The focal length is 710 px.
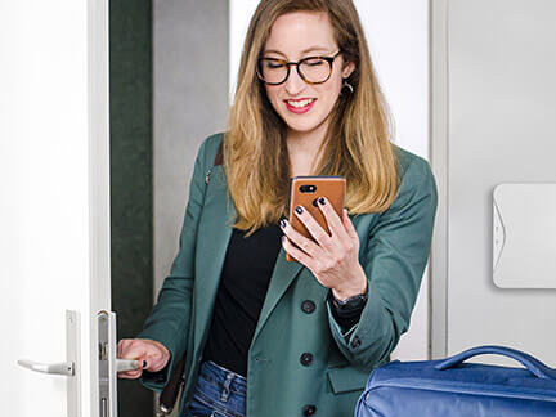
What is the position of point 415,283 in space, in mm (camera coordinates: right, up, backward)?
(274, -151, -1413)

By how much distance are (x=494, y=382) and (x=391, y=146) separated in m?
0.52

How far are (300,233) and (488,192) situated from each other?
0.43 metres

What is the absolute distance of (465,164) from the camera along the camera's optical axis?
145cm

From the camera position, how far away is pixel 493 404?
1054 millimetres

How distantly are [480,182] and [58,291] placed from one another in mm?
850

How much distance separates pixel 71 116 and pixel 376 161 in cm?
59

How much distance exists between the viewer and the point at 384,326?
134cm

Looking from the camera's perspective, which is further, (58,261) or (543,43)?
(543,43)

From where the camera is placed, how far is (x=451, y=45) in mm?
1450

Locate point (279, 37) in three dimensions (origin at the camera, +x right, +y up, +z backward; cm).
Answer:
(0, 34, -141)

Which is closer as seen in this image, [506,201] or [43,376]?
[43,376]

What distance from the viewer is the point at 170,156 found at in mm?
1537

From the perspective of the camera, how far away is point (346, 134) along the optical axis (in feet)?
4.58

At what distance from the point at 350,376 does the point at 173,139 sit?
0.62m

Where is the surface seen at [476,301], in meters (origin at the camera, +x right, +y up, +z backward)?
(0.41, -0.19, -1.47)

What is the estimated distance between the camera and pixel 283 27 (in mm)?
1406

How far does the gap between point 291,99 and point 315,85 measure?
0.19 ft

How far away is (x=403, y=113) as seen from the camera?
142 cm

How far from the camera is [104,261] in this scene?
109 cm

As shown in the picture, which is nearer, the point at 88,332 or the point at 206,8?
the point at 88,332
